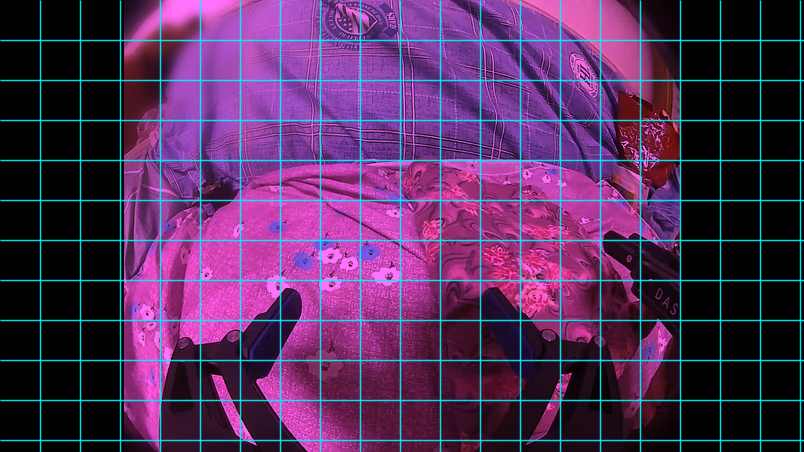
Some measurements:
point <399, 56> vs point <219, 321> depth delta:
0.134 meters
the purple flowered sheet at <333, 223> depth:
0.241 meters
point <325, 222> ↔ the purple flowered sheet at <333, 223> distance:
0.009 meters
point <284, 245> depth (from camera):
0.205 meters
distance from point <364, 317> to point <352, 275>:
0.043 meters
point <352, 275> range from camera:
0.183 meters
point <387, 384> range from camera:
0.111 meters
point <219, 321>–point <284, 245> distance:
0.106 meters
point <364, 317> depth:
0.151 meters
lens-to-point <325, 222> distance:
0.242 meters
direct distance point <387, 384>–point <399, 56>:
0.401 meters
